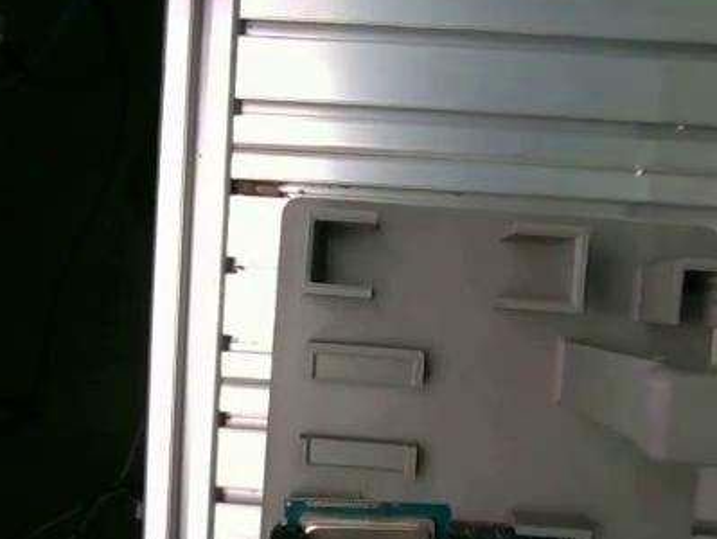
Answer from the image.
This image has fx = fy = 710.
Input: The grey fixture plate seen at (x=489, y=378) — depth?
Output: 353 mm
Input: The surface at (x=698, y=232) — depth?
Output: 357 mm
Input: The surface at (x=223, y=193) — depth?
Output: 364 mm
Input: The surface at (x=381, y=159) — depth?
Output: 366 mm
